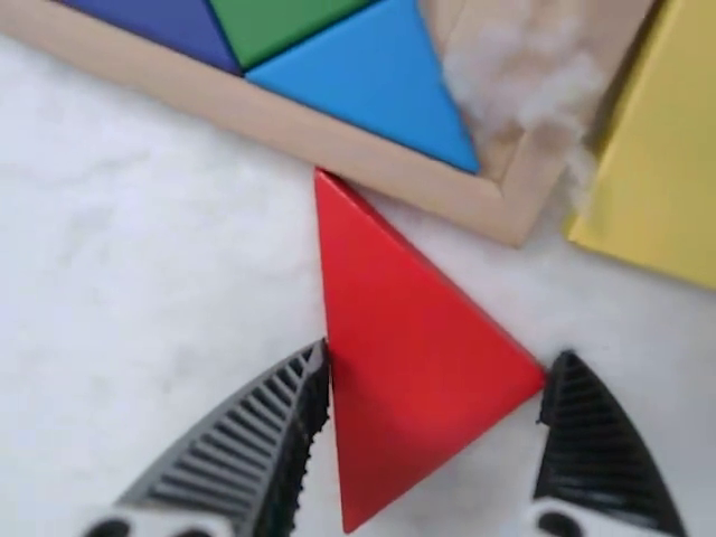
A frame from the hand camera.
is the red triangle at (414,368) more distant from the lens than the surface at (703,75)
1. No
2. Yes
2.
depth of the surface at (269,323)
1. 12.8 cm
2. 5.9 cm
1.
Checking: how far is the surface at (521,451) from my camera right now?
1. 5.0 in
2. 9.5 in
1.
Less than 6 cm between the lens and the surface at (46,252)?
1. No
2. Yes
1.
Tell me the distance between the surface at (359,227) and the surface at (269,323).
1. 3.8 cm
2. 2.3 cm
1.
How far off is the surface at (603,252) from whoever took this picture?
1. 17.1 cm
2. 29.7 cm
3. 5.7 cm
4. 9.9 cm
4.
